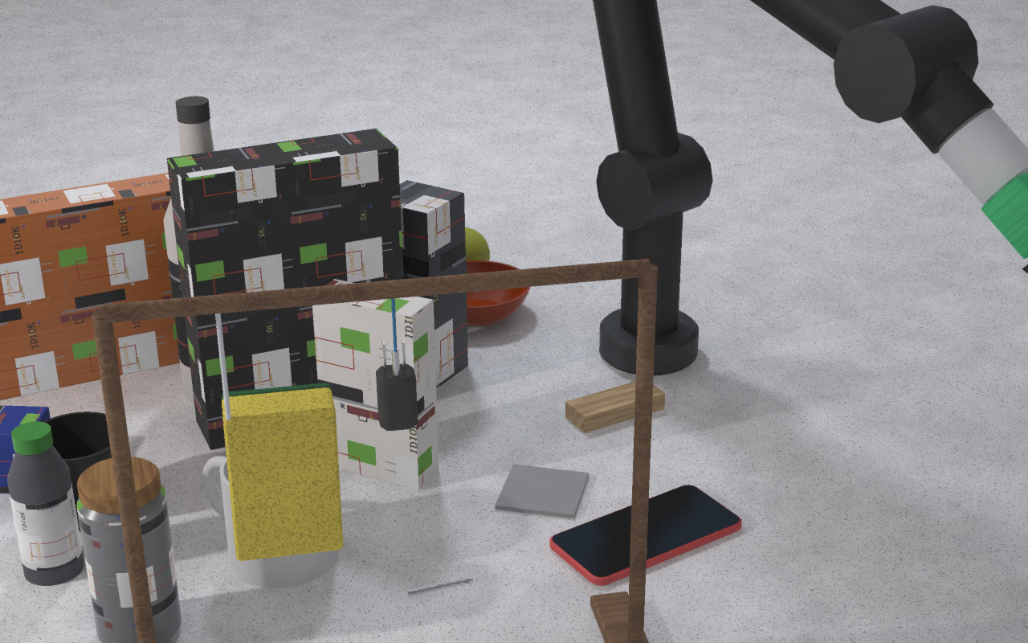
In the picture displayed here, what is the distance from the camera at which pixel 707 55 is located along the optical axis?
2.584m

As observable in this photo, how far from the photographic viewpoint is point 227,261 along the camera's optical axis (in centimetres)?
135.5

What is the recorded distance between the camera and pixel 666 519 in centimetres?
130.2

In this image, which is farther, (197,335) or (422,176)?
(422,176)

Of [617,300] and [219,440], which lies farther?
[617,300]

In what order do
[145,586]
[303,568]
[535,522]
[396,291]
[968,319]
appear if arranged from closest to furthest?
[396,291] → [145,586] → [303,568] → [535,522] → [968,319]

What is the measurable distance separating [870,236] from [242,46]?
49.50 inches

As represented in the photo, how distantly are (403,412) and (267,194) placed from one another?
41.3 centimetres

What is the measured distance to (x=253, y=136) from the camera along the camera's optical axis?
2.227 metres

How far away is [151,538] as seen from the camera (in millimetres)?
1119

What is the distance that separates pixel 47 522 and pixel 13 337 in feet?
1.117

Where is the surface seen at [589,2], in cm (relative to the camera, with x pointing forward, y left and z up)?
(290.9, -14.4, 60.9)

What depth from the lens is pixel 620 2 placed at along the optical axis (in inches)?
56.67

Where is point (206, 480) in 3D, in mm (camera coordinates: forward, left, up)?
(1281, 259, -133)

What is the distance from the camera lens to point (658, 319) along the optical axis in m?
1.546

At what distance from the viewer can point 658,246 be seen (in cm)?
151.0

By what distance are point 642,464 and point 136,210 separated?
0.673 metres

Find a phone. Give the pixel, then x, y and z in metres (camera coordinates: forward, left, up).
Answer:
(668, 534), at (1.282, -0.130, -0.179)
